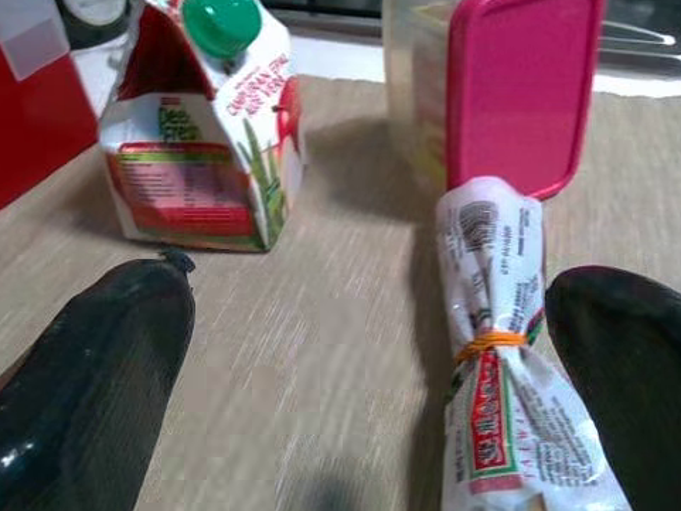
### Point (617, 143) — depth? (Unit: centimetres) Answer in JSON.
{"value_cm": 27.8}

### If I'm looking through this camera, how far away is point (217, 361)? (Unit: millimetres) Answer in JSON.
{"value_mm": 201}

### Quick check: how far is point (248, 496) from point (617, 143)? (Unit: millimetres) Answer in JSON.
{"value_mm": 230}

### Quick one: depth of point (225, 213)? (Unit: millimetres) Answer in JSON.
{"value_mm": 232}

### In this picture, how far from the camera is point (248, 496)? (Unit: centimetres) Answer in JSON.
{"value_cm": 16.6}

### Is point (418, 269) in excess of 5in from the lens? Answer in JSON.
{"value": true}

